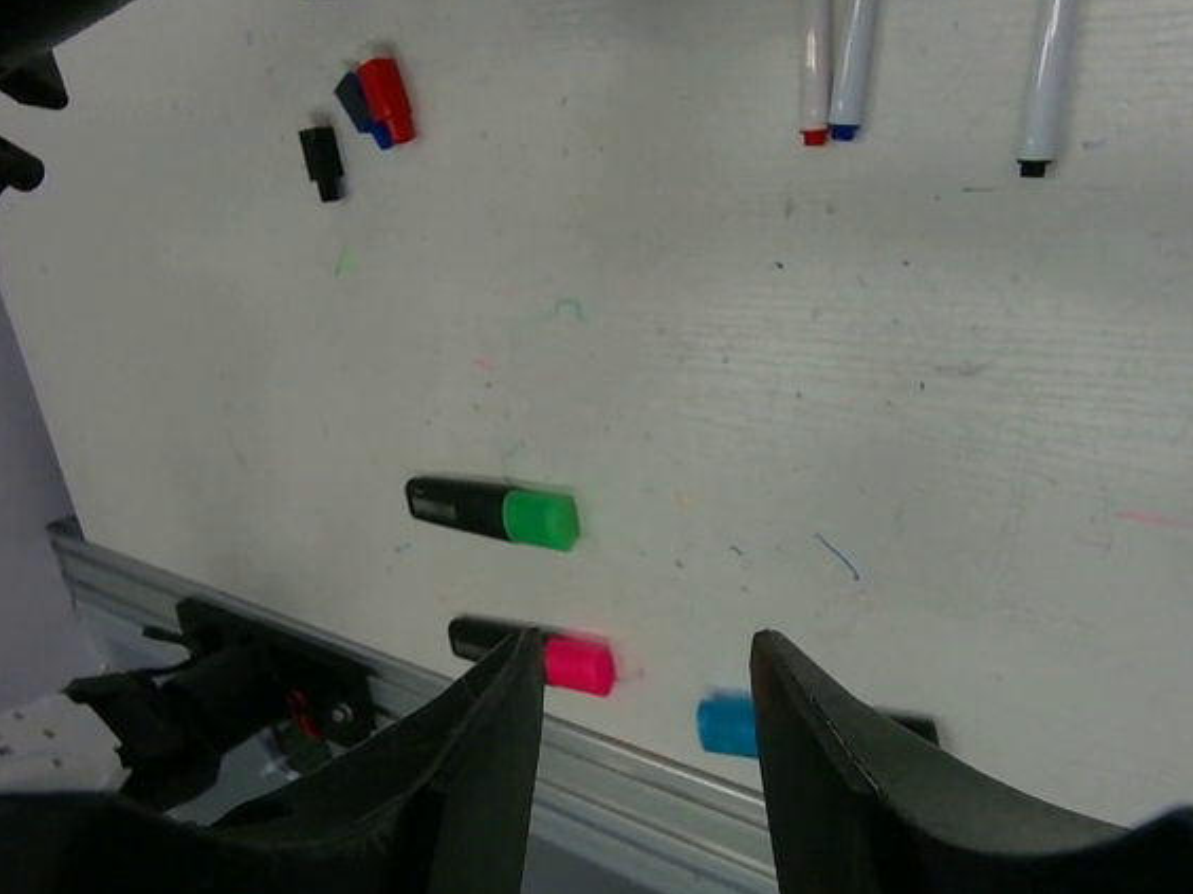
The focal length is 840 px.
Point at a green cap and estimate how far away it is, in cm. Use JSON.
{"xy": [540, 520], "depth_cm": 38.8}
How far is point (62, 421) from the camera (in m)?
0.651
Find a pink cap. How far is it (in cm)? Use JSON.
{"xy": [578, 664], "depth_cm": 41.2}
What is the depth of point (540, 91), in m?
0.327
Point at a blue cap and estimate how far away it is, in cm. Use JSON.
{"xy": [728, 711], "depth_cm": 37.5}
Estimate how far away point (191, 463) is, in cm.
56.8
